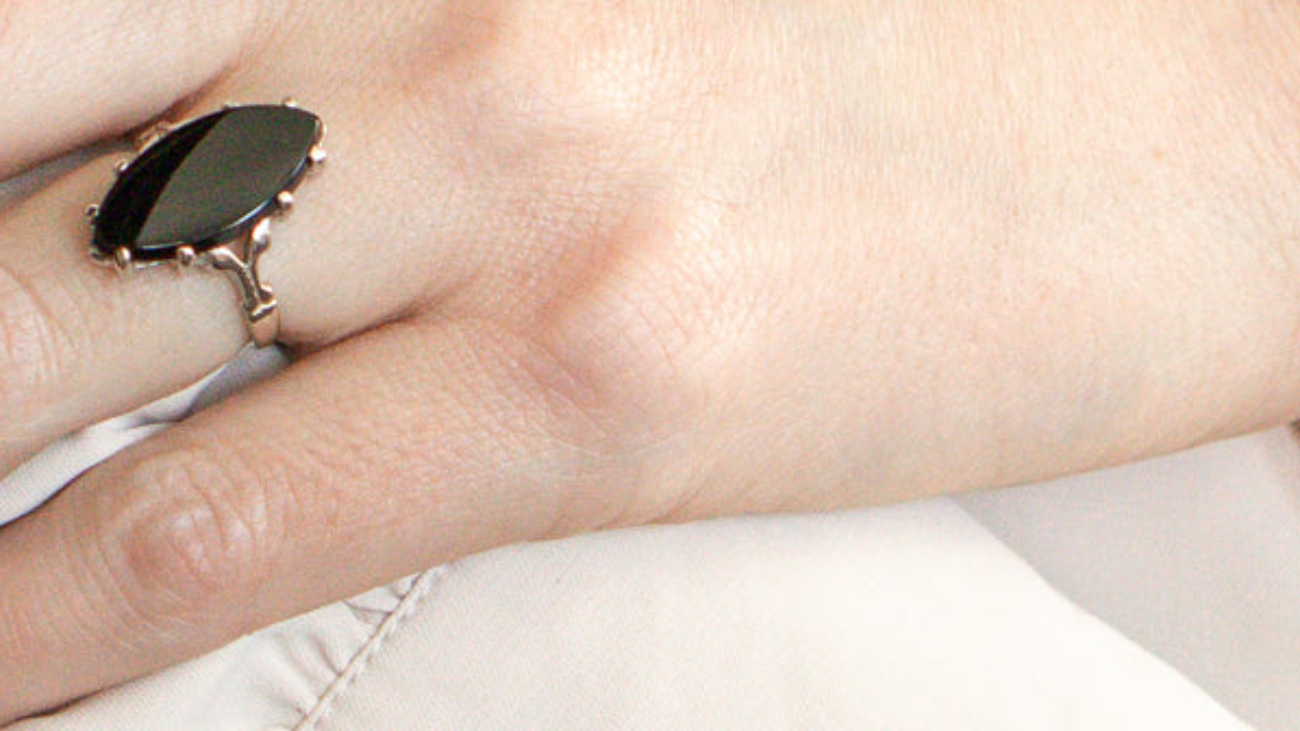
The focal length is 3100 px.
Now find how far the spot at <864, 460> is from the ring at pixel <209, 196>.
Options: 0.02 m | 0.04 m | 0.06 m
0.06 m
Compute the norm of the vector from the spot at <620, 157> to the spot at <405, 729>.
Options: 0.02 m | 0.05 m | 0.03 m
0.05 m
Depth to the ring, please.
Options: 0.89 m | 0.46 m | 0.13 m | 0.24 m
0.24 m
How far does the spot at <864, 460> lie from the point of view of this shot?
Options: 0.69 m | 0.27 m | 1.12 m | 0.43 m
0.27 m
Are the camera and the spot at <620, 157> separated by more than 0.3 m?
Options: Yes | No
No
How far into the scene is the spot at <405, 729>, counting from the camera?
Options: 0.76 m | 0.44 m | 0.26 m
0.26 m
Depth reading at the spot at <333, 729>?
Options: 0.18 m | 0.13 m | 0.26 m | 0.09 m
0.26 m
